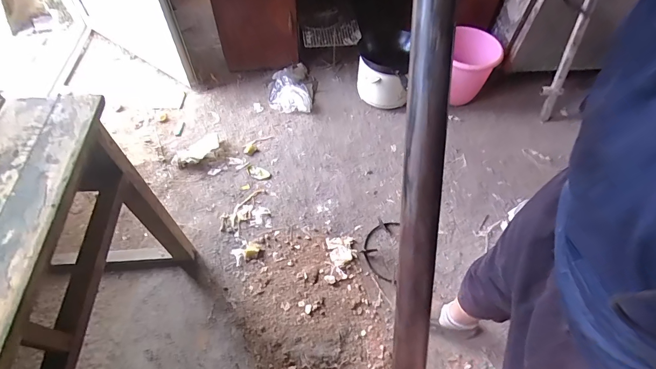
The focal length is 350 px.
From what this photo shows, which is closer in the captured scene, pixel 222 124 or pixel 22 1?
pixel 222 124

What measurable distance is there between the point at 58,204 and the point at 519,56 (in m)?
1.61

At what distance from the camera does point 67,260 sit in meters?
1.12

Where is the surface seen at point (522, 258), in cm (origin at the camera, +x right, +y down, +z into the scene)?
(31.4, 12.0, 57.0)

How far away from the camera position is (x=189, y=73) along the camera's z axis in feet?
5.18

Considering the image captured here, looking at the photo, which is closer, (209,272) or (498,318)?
(498,318)

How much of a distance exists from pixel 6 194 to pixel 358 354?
2.936ft

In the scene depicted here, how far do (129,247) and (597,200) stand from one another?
130.4cm

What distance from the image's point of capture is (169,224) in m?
1.01

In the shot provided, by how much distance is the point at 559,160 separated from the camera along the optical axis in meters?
1.41

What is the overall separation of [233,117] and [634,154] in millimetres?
1449

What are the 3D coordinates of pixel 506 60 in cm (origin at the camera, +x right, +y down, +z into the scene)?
(74.1, -51.7, 147.0)

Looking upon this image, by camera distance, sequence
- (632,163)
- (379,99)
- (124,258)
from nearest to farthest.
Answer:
(632,163) < (124,258) < (379,99)

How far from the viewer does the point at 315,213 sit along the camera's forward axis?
4.171 feet

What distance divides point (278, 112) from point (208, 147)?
1.092 feet

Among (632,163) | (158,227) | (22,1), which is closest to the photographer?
(632,163)

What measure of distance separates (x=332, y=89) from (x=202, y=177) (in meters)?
0.67

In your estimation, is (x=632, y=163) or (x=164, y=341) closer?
(x=632, y=163)

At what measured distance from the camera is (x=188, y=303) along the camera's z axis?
109.1 cm

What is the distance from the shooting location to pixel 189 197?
1.30 m

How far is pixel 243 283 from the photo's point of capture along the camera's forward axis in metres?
1.13

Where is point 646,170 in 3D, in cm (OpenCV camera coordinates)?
(20.0, -0.9, 22.2)

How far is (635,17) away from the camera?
0.24 m
